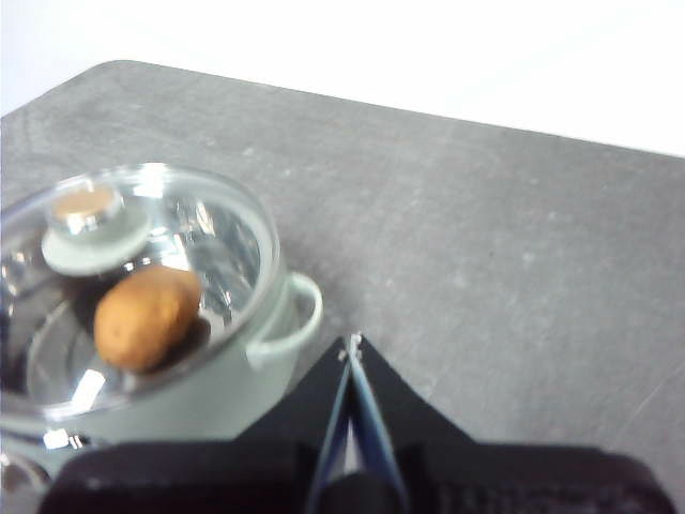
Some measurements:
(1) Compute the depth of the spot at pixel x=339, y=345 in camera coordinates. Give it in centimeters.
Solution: 12.0cm
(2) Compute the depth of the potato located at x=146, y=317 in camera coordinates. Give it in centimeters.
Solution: 36.1cm
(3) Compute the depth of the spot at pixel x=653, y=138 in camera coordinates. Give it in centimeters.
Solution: 67.2cm
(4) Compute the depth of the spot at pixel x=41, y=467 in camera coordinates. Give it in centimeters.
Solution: 29.4cm
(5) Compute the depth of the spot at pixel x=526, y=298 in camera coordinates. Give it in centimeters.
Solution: 49.4cm
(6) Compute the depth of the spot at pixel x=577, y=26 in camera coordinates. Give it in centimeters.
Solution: 62.2cm
